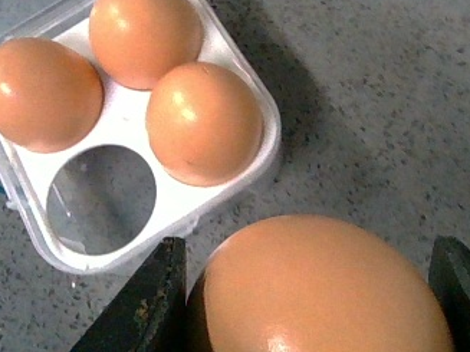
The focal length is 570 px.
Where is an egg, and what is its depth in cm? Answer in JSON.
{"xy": [321, 348], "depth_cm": 7.8}
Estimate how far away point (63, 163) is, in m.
0.22
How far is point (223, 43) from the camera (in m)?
0.22
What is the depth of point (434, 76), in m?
0.24
